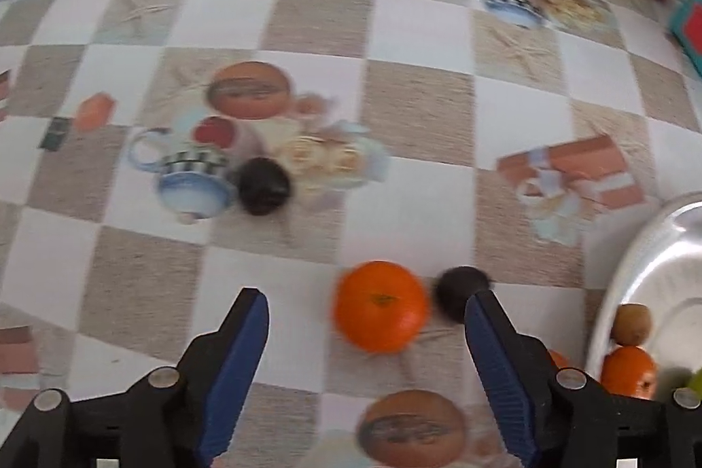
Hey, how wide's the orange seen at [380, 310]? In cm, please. 3.8 cm
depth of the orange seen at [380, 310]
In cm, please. 15.8 cm
